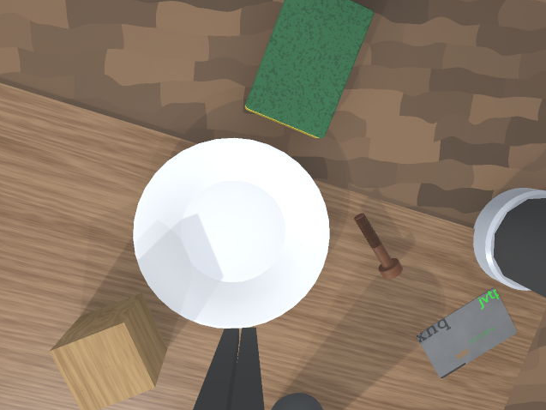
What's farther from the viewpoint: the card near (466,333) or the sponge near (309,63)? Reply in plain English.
The card.
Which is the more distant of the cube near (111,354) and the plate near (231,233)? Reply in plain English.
The plate is further away.
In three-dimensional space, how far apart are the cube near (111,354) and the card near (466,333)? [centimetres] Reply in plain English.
Approximately 31 cm.
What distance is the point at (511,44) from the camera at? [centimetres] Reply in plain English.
Its depth is about 33 cm.
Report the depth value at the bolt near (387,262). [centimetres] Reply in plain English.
Depth: 33 cm.
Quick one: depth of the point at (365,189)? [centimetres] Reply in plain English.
I'd say 34 cm.
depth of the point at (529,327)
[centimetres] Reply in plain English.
Looks like 37 cm.
